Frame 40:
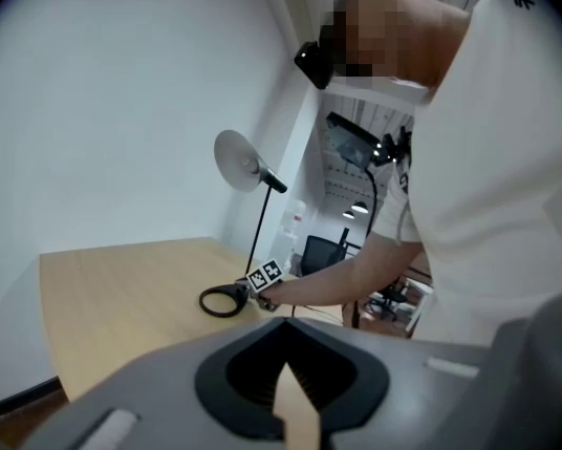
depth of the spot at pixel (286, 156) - 1.30 meters
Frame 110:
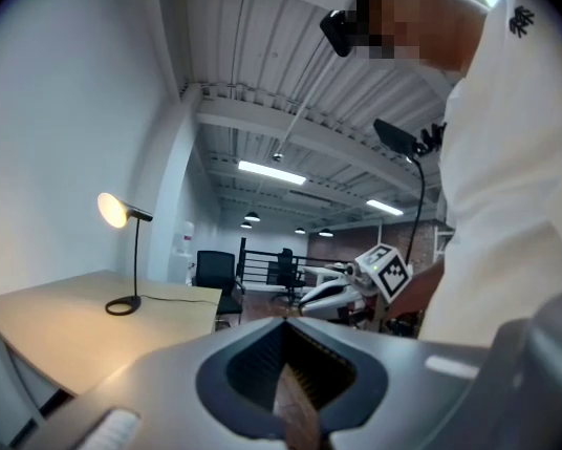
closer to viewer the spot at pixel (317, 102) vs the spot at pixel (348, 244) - The spot at pixel (317, 102)
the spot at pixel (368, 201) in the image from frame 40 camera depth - 3.75 meters
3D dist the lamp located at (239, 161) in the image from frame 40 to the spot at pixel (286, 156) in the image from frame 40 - 1.06 meters
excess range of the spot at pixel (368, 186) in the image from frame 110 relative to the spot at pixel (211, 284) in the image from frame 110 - 2.04 meters
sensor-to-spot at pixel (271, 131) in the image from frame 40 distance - 1.25 meters
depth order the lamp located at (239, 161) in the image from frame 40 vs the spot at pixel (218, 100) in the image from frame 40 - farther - The spot at pixel (218, 100) in the image from frame 40
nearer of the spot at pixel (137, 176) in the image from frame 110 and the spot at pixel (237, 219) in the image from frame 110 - The spot at pixel (137, 176) in the image from frame 110
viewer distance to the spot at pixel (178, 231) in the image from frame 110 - 1.82 meters
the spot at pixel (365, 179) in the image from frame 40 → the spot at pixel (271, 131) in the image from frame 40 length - 3.33 meters
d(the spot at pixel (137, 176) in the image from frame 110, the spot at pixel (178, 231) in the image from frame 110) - 0.90 meters
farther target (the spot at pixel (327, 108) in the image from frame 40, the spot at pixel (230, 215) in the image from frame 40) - The spot at pixel (327, 108) in the image from frame 40
